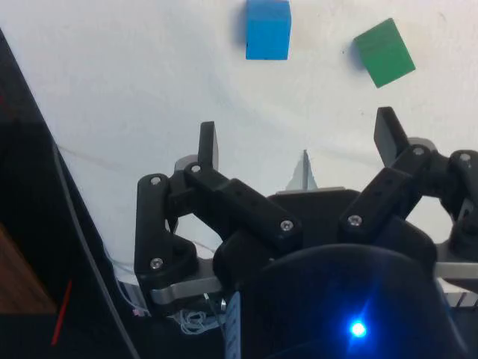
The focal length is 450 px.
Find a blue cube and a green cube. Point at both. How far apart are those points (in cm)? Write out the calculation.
Blue cube: at (269, 19), depth ≈ 50.3 cm
Green cube: at (387, 61), depth ≈ 53.4 cm
Gap in the image plane ≈ 14.4 cm
Depth gap = 53.4 − 50.3 = 3.1 cm
Straight-line distance = √(gap in the image plane² + depth gap²) = √(14.4² + 3.1²) = 14.7 cm
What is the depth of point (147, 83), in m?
0.618
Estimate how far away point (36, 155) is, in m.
1.364
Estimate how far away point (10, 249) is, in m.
0.961
